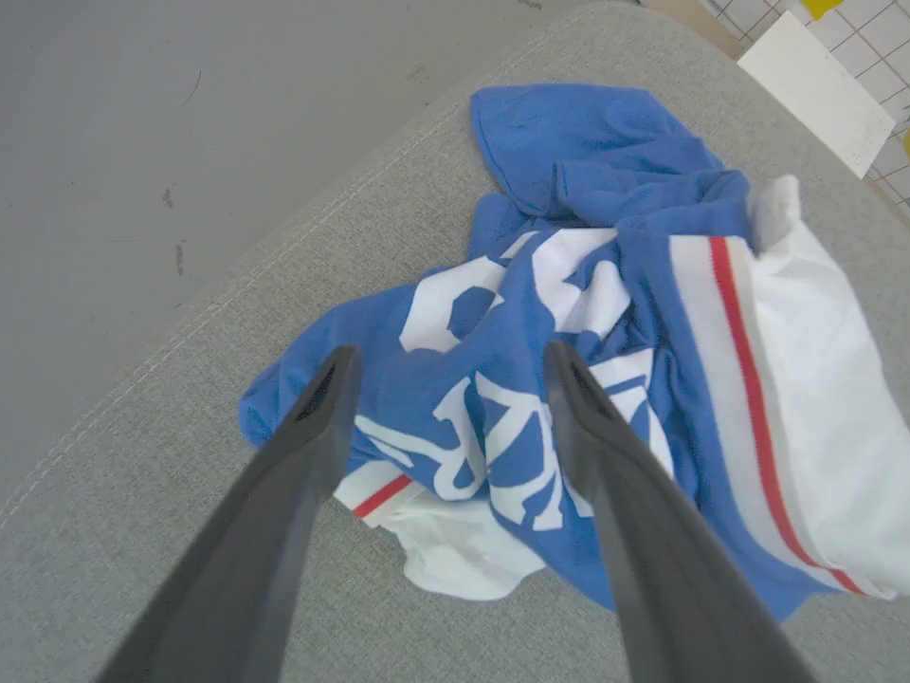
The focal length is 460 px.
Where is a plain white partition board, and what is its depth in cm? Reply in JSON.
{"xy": [789, 60], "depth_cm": 60.0}
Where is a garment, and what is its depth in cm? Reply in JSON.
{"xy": [611, 267], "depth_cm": 15.2}
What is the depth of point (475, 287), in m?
0.155
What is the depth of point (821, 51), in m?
0.593
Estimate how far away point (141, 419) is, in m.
0.192
